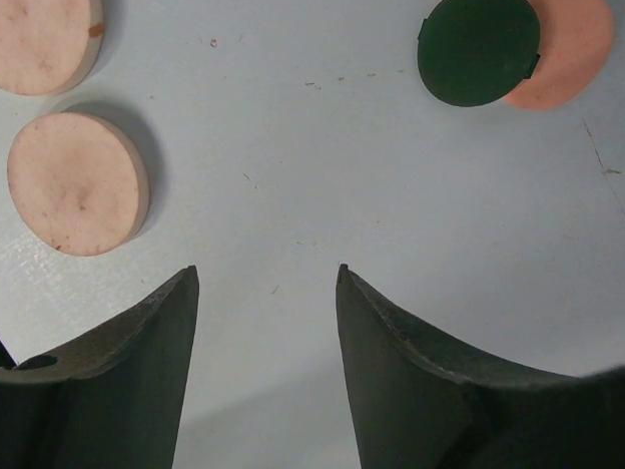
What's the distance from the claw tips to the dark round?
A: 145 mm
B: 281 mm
A
